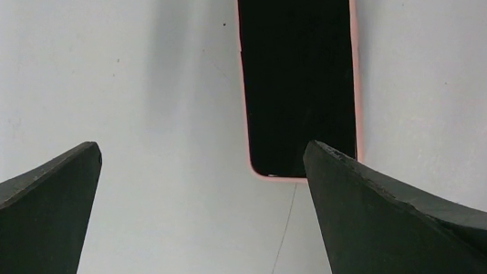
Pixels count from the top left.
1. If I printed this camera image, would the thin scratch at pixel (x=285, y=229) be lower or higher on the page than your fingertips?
lower
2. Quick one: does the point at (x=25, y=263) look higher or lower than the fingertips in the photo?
lower
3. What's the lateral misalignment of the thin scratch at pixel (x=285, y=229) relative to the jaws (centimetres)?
6.1 centimetres right
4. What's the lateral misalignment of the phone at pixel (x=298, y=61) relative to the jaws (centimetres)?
6.3 centimetres right
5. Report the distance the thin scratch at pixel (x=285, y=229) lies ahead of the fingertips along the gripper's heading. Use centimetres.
0.9 centimetres
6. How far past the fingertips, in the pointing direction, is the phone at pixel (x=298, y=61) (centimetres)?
8.3 centimetres
